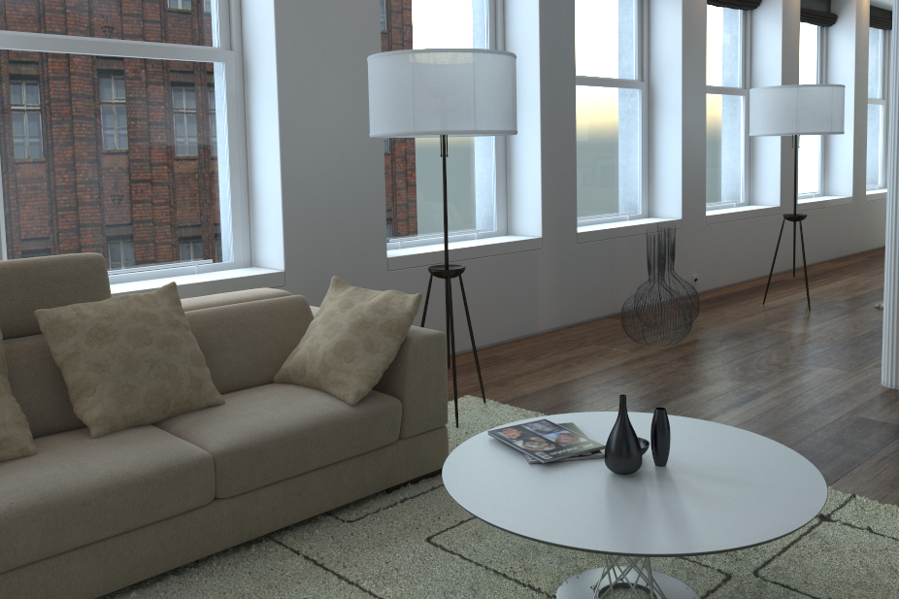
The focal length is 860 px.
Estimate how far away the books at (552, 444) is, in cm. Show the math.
Opposite edges: (487, 431), (603, 446)
Real span ≈ 35.0 cm
Apparent span = √((603 - 487)² + (446 - 431)²) = 117 px
Depth = focal length × real span / apparent span = 860 × 35.0 / 117 = 257.3 cm
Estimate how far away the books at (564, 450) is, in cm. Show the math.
Opposite edges: (523, 454), (604, 445)
Real span ≈ 24.2 cm
Apparent span = √((604 - 523)² + (454 - 445)²) = 81 px
Depth = focal length × real span / apparent span = 860 × 24.2 / 81 = 256.9 cm
